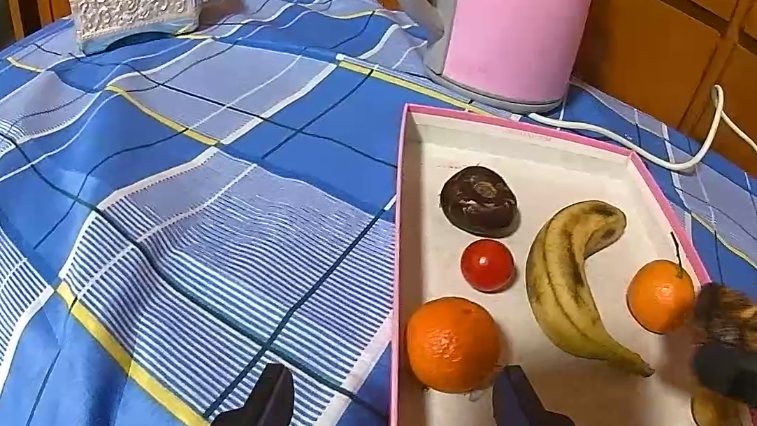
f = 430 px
Ignoring how they appear in the image, which is bigger: the red tomato at (x=486, y=261) or the orange at (x=451, y=334)?
A) the red tomato
B) the orange
B
So if the banana at (x=560, y=296) were to go to where the red tomato at (x=486, y=261) is, what's that move in the camera's left/right, up/down and forward/back?
A) left: 1.3 inches / up: 0.6 inches / forward: 0.4 inches
B) right: 1.3 inches / up: 0.6 inches / forward: 0.4 inches
A
If the orange at (x=451, y=334) is your reference, is the red tomato at (x=486, y=261) up or down in this image?
A) up
B) down
A
